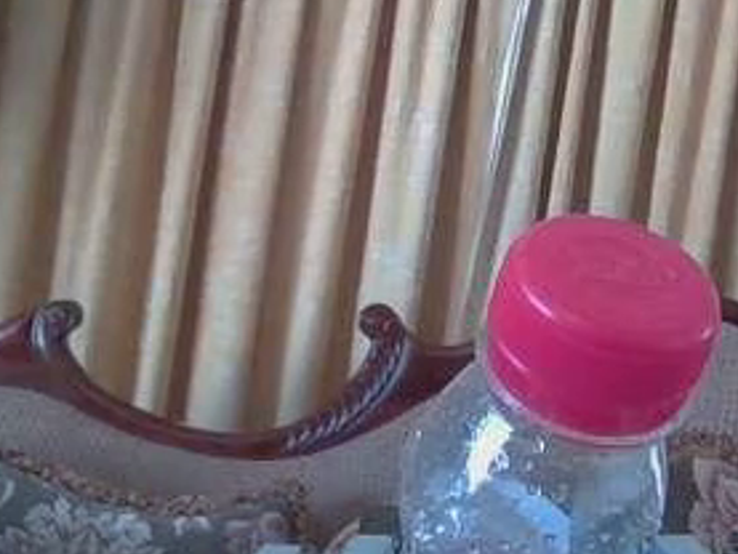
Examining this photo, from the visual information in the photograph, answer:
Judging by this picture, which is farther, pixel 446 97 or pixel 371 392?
pixel 446 97

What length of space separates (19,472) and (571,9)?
1.496 m

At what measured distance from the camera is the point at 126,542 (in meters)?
1.581

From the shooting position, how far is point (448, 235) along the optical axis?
2.326m

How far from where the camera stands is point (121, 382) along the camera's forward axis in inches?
94.74

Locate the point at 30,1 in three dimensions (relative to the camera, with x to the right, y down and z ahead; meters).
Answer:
(-0.766, -0.629, 2.444)

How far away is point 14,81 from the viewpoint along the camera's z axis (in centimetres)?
244.9

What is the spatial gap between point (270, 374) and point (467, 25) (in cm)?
90.1

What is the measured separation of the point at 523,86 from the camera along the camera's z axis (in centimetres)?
229.5

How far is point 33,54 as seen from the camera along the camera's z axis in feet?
8.018

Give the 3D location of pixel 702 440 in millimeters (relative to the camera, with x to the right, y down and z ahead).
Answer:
(490, 241, 1495)

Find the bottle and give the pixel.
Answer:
(563, 446)

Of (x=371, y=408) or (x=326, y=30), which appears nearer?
(x=371, y=408)

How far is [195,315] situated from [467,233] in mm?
644

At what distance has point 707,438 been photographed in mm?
1498

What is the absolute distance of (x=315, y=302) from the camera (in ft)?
7.745

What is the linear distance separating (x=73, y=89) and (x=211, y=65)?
0.334 m
